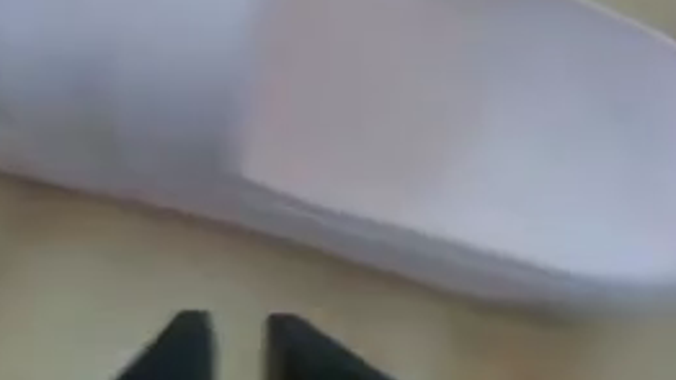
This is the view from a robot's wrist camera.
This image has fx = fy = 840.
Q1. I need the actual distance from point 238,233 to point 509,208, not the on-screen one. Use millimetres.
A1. 62 millimetres

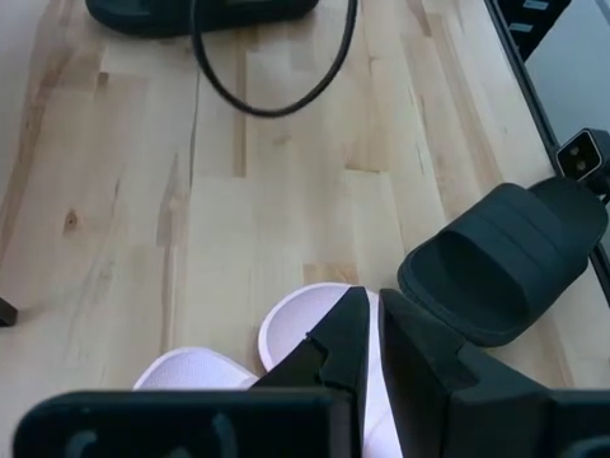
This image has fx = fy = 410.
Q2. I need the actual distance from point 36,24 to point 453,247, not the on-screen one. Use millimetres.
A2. 428 millimetres

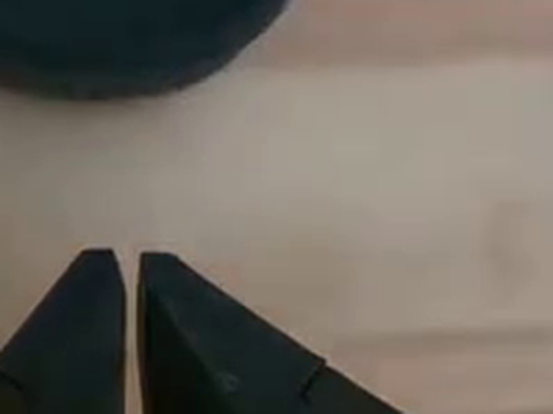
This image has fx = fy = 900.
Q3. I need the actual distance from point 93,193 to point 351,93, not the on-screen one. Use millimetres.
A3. 58 millimetres

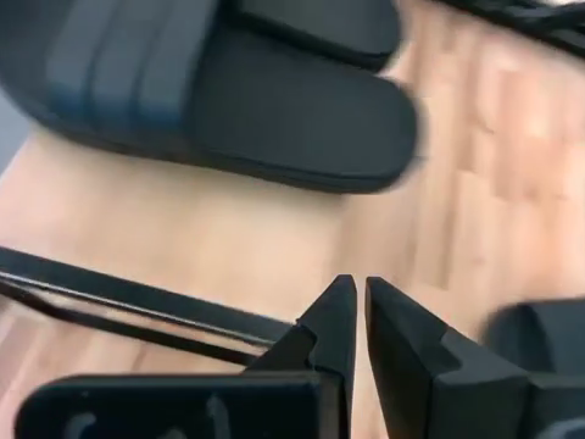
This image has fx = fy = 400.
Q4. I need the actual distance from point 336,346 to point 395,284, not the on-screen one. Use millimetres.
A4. 353 millimetres

